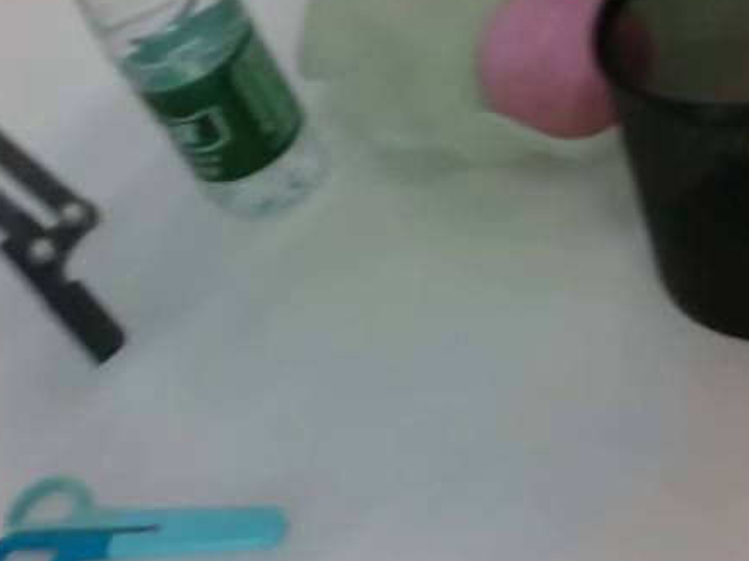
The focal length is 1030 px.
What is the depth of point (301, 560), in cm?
35.1
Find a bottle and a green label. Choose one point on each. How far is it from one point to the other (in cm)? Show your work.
Bottle: at (163, 5), depth ≈ 39.3 cm
Green label: at (231, 120), depth ≈ 42.6 cm
Gap across the image ≈ 4.3 cm
Depth gap = 42.6 - 39.3 = 3.3 cm
Distance = sqrt(gap across the image^2 + depth gap^2) = sqrt(4.3^2 + 3.3^2) = 5.4 cm
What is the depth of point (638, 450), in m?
0.329
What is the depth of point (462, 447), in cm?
35.5
